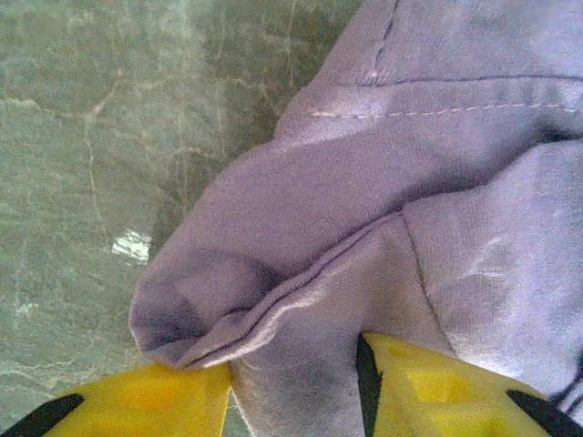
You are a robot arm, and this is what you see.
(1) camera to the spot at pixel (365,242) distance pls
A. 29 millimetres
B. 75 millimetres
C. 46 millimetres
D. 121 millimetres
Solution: B
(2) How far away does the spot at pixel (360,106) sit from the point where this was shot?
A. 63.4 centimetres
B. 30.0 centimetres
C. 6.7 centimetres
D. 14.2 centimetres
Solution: C
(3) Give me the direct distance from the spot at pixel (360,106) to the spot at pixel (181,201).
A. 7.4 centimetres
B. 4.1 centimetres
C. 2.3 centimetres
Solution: B
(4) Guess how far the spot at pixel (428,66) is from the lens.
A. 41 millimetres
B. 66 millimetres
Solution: B
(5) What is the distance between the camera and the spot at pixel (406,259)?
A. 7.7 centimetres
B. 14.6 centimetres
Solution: A
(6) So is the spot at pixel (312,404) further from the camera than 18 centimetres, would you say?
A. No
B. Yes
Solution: A
